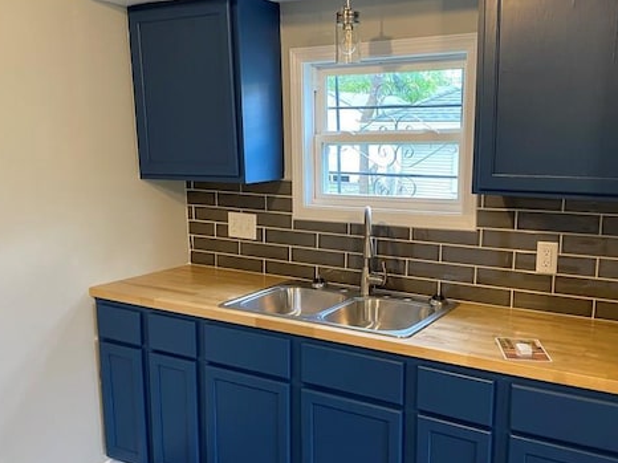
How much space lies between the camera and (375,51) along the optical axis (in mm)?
2544

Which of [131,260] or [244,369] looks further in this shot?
[131,260]

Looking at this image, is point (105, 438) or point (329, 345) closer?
point (329, 345)

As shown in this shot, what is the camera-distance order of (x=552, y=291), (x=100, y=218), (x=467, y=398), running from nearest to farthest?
(x=467, y=398)
(x=552, y=291)
(x=100, y=218)

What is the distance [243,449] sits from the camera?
7.91 feet

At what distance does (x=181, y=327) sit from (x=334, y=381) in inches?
27.5

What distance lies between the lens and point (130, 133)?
9.37 feet

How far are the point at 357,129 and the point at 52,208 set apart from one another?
4.14 feet

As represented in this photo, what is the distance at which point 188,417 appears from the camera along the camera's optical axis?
2.54m

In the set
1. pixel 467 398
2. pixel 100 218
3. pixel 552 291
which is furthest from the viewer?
pixel 100 218

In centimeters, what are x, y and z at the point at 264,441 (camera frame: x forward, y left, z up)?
(235, 16, -78)

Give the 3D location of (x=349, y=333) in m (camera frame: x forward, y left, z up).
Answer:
(2.08, -0.13, -0.34)

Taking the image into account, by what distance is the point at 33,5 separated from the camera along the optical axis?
243cm

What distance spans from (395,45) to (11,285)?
170 centimetres

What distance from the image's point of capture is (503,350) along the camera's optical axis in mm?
1895

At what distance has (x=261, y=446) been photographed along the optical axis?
92.8 inches

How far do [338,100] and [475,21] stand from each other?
2.22 feet

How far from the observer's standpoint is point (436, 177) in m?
2.57

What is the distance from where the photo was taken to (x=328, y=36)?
2.65m

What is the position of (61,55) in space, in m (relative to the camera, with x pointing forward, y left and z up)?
(2.54, 0.94, 0.67)

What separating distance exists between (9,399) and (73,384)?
11.4 inches

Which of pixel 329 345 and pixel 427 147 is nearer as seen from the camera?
pixel 329 345

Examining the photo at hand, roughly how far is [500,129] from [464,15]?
1.81 ft
